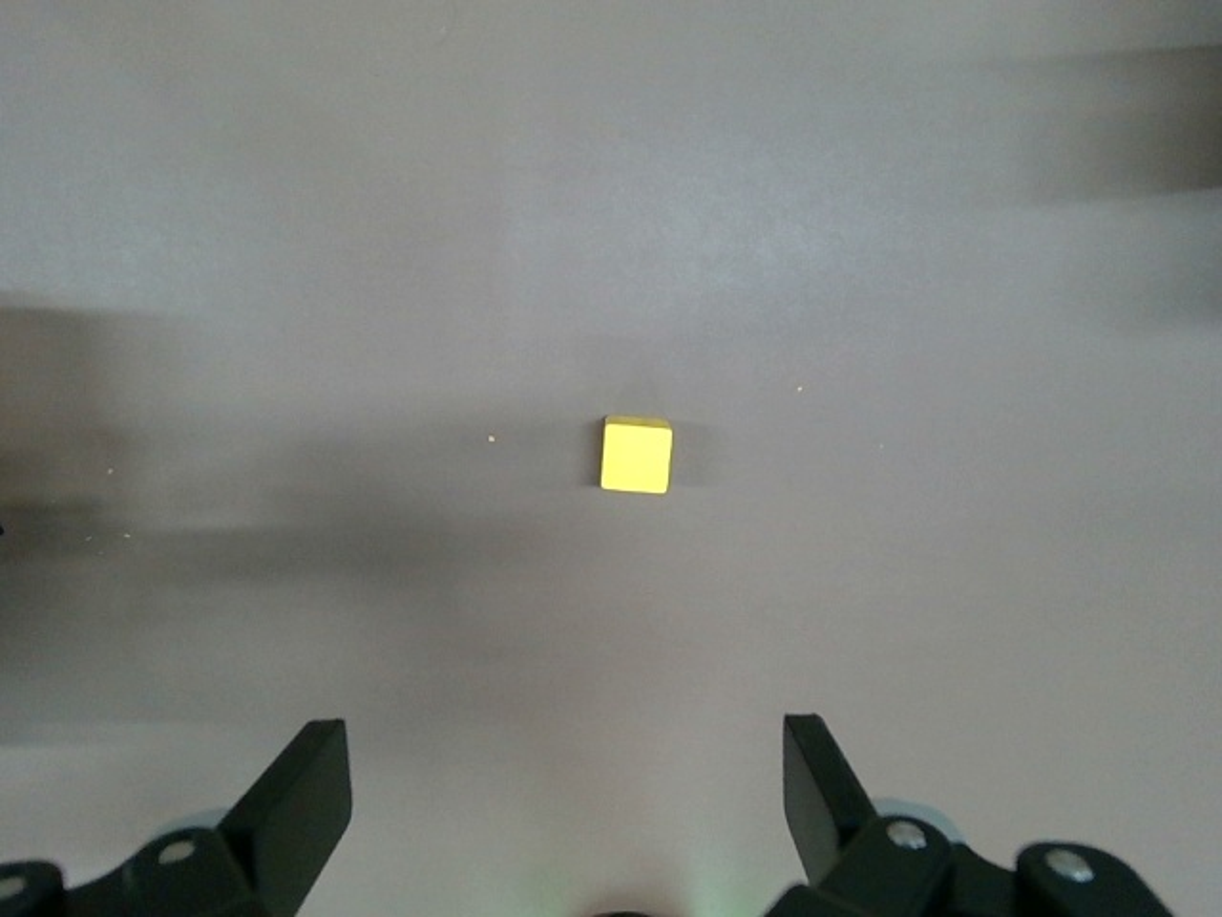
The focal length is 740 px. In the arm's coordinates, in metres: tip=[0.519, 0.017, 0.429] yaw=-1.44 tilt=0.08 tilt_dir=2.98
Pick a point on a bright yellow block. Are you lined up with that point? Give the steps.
Bright yellow block: at (634, 444)
Spot straight below the gripper: (607, 444)
Offset right in the image ≈ 0.020 m
Offset up in the image ≈ 0.000 m
Image right, in the arm's axes = (cos(yaw), sin(yaw)) = (cos(-1.44), sin(-1.44)) = (0.130, -0.991)
Image up, in the arm's axes = (-sin(yaw), cos(yaw)) = (0.991, 0.130)
Move = offset right * image right + offset up * image up = 0.020 * (0.130, -0.991) + 0.000 * (0.991, 0.130) = (0.003, -0.020) m
Goal = tip + move = (0.519, 0.017) + (0.003, -0.020) = (0.522, -0.003) m
Length of the move = sqrt(0.003^2 + (-0.020)^2) = 0.02022 m
Lined up (within 0.02 m)? 0.02022 >= 0.02, so no
